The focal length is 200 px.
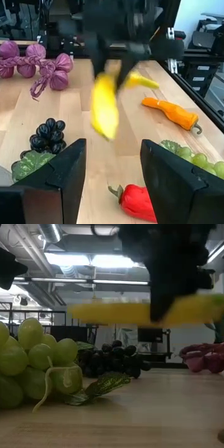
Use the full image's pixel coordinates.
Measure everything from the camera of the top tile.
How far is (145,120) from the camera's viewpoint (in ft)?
1.510

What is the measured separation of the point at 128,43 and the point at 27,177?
0.213 m

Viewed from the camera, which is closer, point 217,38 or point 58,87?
point 58,87

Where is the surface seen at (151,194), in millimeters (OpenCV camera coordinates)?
(18, 37, 90)

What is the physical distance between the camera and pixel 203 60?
0.871 meters

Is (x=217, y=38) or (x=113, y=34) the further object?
(x=217, y=38)

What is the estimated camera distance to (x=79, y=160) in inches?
3.23

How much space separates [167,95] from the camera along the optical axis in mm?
577

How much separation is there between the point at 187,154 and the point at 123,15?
21.2 centimetres

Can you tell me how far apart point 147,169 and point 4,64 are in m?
0.551

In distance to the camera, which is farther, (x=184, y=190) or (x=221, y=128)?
(x=221, y=128)

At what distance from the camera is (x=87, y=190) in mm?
294

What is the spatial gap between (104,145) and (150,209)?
0.154m

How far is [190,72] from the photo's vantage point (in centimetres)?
88.3

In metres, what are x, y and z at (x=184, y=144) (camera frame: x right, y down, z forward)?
(0.141, 0.065, 0.407)

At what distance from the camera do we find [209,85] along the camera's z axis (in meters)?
0.953

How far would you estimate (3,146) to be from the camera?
34.4cm
